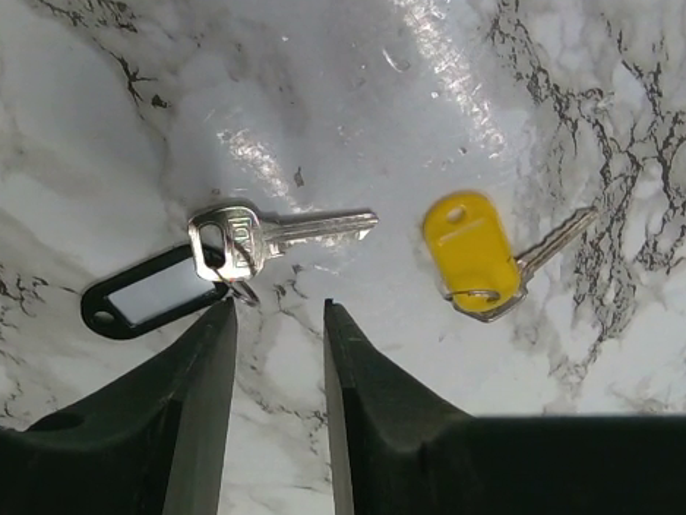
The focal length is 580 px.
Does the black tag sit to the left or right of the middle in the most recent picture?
Left.
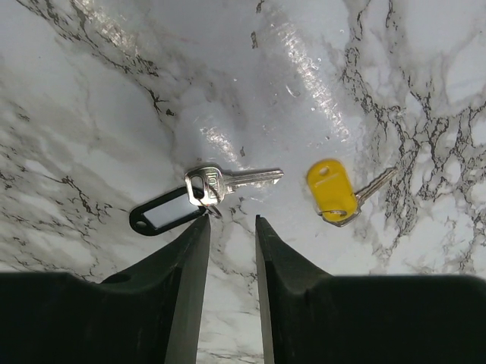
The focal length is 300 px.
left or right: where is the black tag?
Left.
